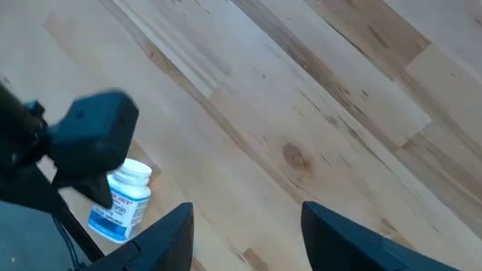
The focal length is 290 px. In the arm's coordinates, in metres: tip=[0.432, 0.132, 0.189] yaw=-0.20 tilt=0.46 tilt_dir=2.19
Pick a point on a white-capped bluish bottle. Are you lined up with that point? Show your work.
White-capped bluish bottle: at (114, 222)
Where the gripper would land: (301, 172)
Offset right in the image ≈ -0.187 m
Offset up in the image ≈ -0.056 m
Image right, in the arm's axes = (cos(yaw), sin(yaw)) = (cos(-0.20), sin(-0.20)) = (0.980, -0.199)
Image up, in the arm's axes = (-sin(yaw), cos(yaw)) = (0.199, 0.980)
Move = offset right × image right + offset up × image up = -0.187 × (0.980, -0.199) + (-0.056) × (0.199, 0.980) = (-0.194, -0.018) m
Target = tip + move = (0.432, 0.132) + (-0.194, -0.018) = (0.238, 0.114) m
Distance to move = √((-0.194)² + (-0.018)²) = 0.195 m
Lined up (within 0.02 m)? 0.195 ≥ 0.02, so no
